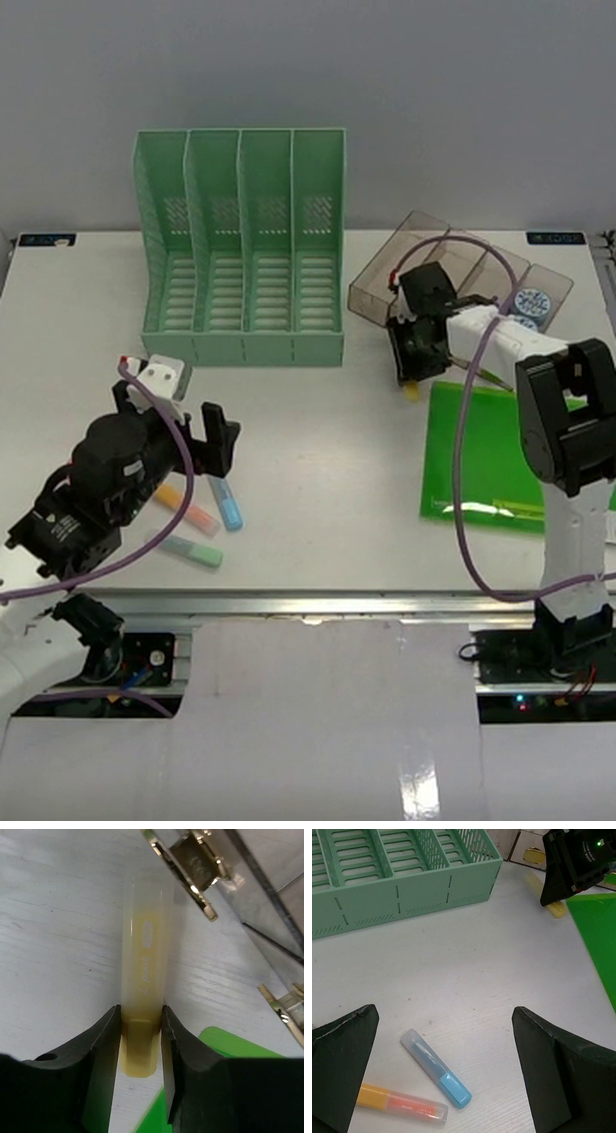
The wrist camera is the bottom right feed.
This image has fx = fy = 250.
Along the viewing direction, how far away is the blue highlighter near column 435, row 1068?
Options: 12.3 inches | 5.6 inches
12.3 inches
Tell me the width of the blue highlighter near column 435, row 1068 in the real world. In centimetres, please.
2.4 centimetres
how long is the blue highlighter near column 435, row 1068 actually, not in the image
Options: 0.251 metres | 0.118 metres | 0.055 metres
0.118 metres
